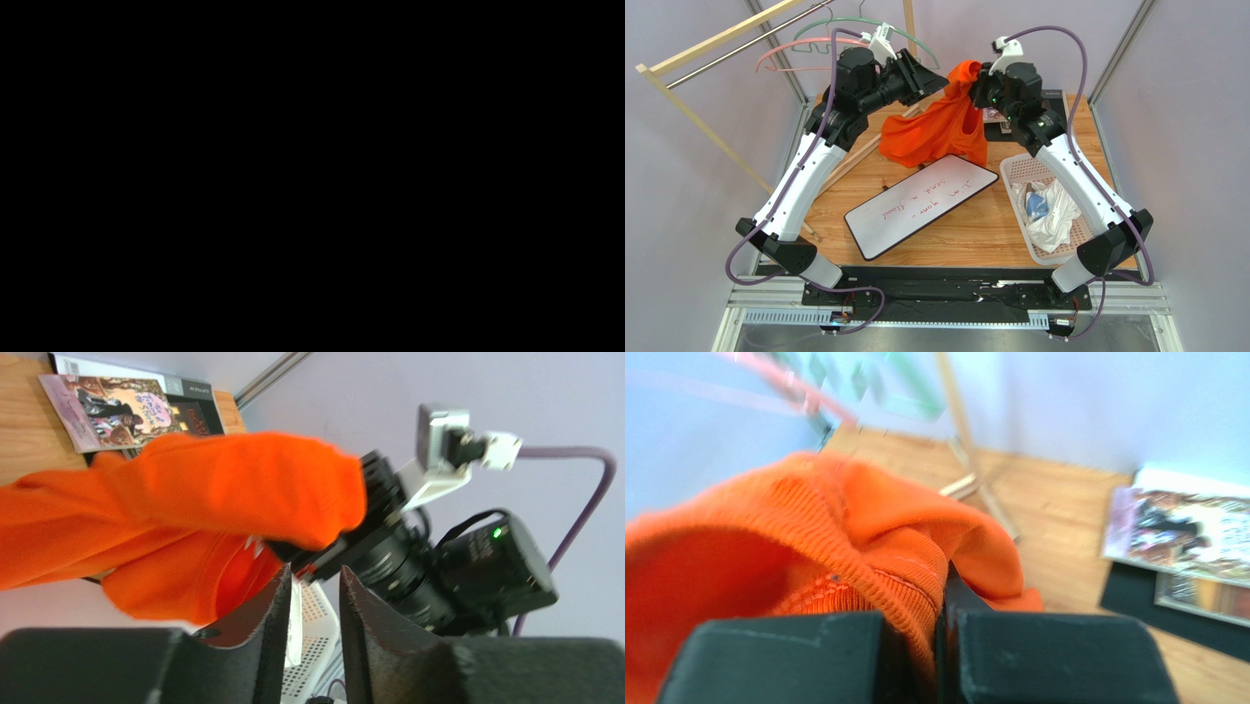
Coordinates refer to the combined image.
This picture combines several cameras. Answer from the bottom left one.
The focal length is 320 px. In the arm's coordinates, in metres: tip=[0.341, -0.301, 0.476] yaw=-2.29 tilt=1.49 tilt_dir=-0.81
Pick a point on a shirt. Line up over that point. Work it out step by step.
Shirt: pixel (220, 491)
Where the gripper would land: (50, 667)
Offset right in the image ≈ -0.030 m, ignoring height (the point only appears right of the landing spot because of the viewpoint)
Offset up in the image ≈ 0.055 m
Image right, in the arm's axes = (cos(yaw), sin(yaw)) = (cos(-2.29), sin(-2.29)) = (-0.659, -0.752)
Image up, in the arm's axes = (-sin(yaw), cos(yaw)) = (0.752, -0.659)
Move = offset right * image right + offset up * image up = -0.030 * (-0.659, -0.752) + 0.055 * (0.752, -0.659) = (0.061, -0.014) m
Target = tip + move = (0.341, -0.301) + (0.061, -0.014) = (0.402, -0.315) m
Distance to move = sqrt(0.061^2 + (-0.014)^2) = 0.063 m
Lined up before moving (within 0.02 m)? 0.063 >= 0.02, so no
